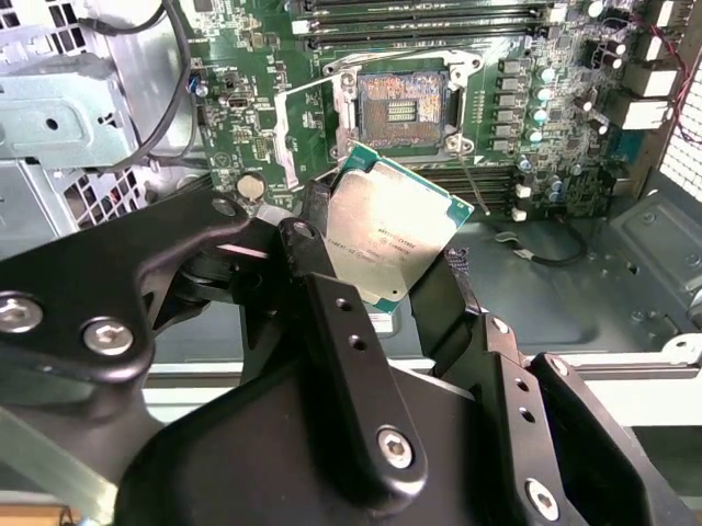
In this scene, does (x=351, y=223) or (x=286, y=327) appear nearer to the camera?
(x=286, y=327)

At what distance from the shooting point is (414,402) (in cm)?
8.3

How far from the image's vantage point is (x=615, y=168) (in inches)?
12.06

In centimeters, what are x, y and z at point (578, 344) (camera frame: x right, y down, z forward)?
(12.8, 4.7, 24.2)

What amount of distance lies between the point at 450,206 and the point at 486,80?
0.182 m

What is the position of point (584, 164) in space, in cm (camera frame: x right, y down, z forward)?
(17.2, -7.0, 31.6)

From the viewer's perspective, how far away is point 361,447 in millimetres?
60

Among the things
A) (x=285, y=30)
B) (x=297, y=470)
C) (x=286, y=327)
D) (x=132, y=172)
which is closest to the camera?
(x=297, y=470)

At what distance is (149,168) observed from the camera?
0.341 m

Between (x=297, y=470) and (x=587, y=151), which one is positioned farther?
(x=587, y=151)

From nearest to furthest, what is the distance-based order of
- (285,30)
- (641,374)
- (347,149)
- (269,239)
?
1. (269,239)
2. (641,374)
3. (285,30)
4. (347,149)

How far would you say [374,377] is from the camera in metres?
0.074

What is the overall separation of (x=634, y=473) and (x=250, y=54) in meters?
0.287

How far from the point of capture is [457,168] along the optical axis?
1.047 ft

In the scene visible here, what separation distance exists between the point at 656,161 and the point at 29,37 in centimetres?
38.0

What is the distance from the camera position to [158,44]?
0.944 feet

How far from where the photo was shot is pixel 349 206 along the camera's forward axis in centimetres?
14.1

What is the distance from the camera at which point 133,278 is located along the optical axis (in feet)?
0.240

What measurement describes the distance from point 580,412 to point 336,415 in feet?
0.216

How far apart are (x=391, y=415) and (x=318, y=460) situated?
0.013 meters

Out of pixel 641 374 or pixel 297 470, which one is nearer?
pixel 297 470

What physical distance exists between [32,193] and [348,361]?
259 millimetres

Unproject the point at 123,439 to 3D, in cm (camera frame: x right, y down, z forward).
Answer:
(-3.1, 2.5, 6.0)
